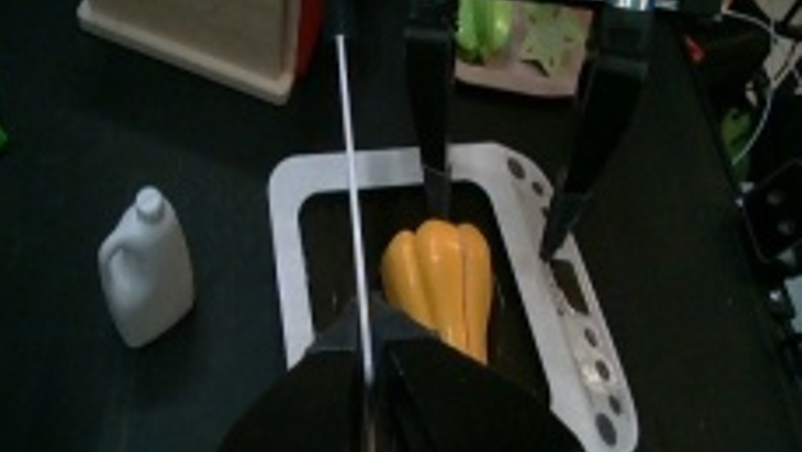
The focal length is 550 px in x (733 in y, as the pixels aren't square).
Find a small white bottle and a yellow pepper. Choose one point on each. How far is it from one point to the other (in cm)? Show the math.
Small white bottle: at (145, 264), depth ≈ 25.3 cm
Yellow pepper: at (439, 275), depth ≈ 24.8 cm
Difference in the image plane ≈ 13.6 cm
Depth difference = 25.3 - 24.8 = 0.5 cm
Straight-line distance = sqrt(difference in the image plane^2 + depth difference^2) = sqrt(13.6^2 + 0.5^2) = 13.6 cm
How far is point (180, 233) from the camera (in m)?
0.264
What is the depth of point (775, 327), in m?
0.358
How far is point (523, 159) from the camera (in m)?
0.356
